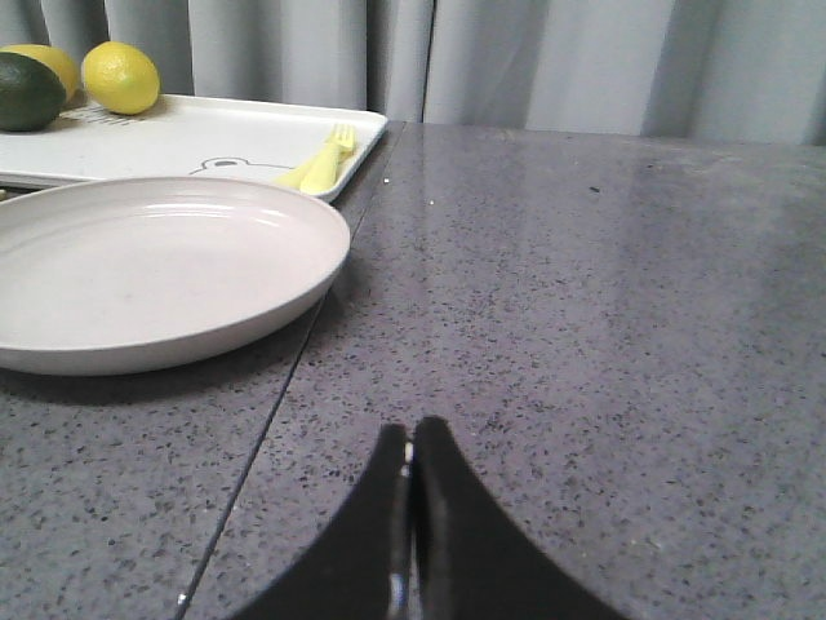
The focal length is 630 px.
Laterally, the yellow fork at [320, 160] lies away from the gripper tips by 7 centimeters to the left.
To reach the plate at [141, 269], the hand has to go left.
Counting only the direction the gripper points, the yellow fork at [320, 160] is ahead of the jaw tips by 38 centimeters.
